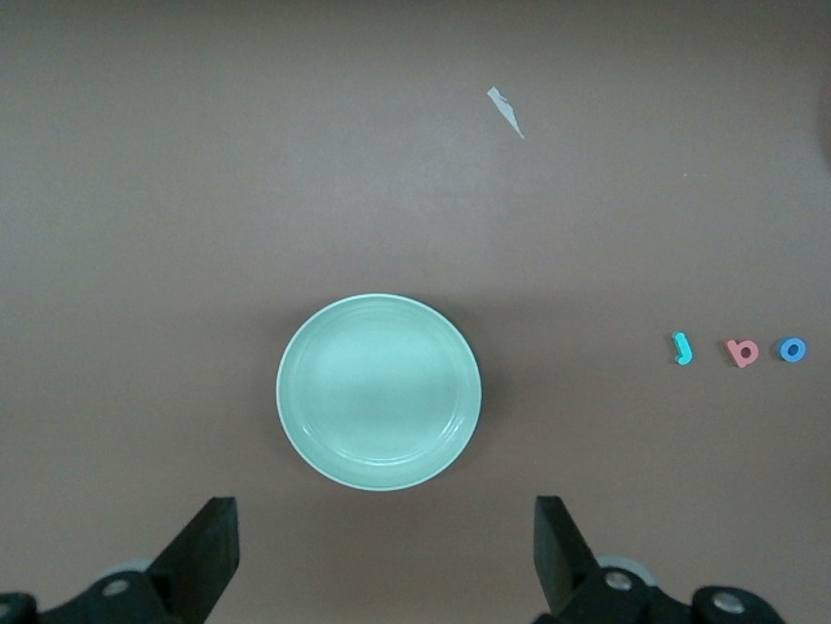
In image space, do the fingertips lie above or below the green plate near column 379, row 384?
Below.

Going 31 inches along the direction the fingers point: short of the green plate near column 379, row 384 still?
No.

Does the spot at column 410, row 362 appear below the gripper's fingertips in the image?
No.

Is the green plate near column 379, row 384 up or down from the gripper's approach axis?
Down.

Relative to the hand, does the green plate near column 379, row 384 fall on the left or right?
Left.

